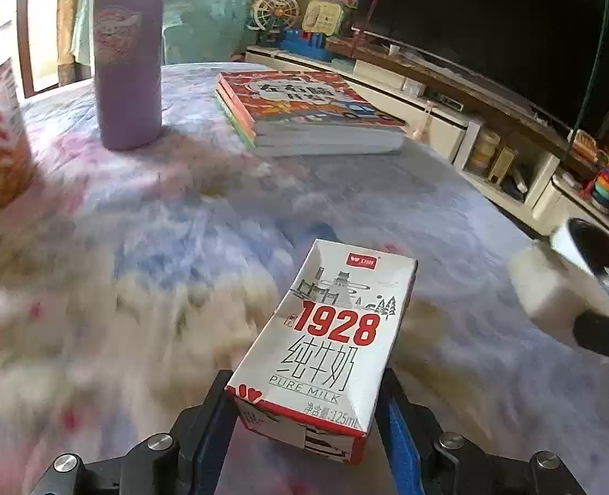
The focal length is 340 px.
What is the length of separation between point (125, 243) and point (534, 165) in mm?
1618

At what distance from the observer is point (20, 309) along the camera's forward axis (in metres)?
0.116

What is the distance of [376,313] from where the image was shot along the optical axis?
0.385ft

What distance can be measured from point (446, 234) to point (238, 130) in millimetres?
180

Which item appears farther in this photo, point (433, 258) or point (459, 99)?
point (459, 99)

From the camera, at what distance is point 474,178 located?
49.16 inches

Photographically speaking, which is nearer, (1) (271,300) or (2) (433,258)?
(1) (271,300)

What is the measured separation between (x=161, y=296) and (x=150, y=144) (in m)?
0.158

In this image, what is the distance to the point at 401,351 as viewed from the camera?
0.138 m

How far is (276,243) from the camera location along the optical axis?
17.7cm

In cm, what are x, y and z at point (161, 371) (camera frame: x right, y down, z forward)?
(-5.3, 4.5, 11.1)

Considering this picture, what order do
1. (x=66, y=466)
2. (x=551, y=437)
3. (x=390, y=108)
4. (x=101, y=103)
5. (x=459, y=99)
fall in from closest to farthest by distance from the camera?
(x=66, y=466) → (x=551, y=437) → (x=101, y=103) → (x=459, y=99) → (x=390, y=108)

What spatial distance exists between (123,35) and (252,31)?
5.343ft

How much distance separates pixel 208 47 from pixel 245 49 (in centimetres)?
22.4

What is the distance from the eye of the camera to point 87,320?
0.395 feet

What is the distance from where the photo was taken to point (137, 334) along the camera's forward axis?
12.1 centimetres

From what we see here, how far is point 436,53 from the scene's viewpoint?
1243 mm

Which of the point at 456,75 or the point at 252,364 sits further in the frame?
the point at 456,75

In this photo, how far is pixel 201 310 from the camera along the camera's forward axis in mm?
136

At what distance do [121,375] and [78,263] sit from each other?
0.233 ft

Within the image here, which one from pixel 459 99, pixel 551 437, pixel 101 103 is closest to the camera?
pixel 551 437

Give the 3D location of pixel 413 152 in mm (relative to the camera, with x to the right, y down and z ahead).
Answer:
(105, -95, 309)

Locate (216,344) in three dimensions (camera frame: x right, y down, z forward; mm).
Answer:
(-34, 37, 125)
